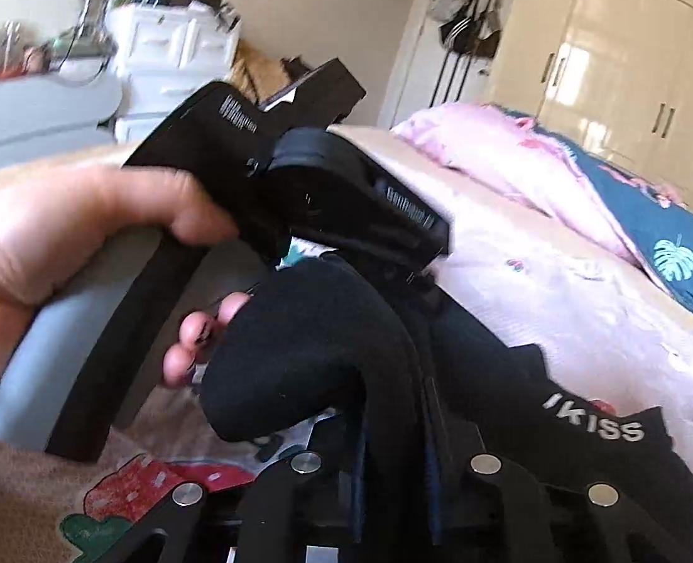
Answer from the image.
Query: I want to know how far the cream wardrobe near 680,88 is from the black garment near 335,333. Measure in metres.
Result: 2.764 metres
Query: Is the cream wardrobe near 680,88 farther from the camera than the black garment near 335,333? Write 1 for yes and 0 for no.
Result: 1
Query: Depth check: is pixel 199,240 in front of pixel 548,46 from the camera's point of view? Write 1 for yes and 0 for no.
Result: 1
Query: Can you tell me which is farther away, pixel 407,95 or pixel 212,546?
Result: pixel 407,95
Query: Pick the farther one: pixel 185,400 or pixel 232,53.
Result: pixel 232,53
